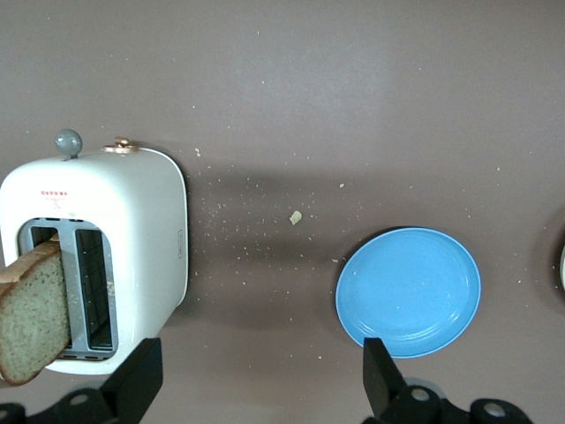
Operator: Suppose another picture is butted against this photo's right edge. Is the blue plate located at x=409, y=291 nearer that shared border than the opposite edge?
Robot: Yes
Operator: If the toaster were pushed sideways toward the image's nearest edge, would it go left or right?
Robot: Left
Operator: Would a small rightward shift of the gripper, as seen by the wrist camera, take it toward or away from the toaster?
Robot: Away from
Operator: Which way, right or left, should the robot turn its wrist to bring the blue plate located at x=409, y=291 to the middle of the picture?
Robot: Right
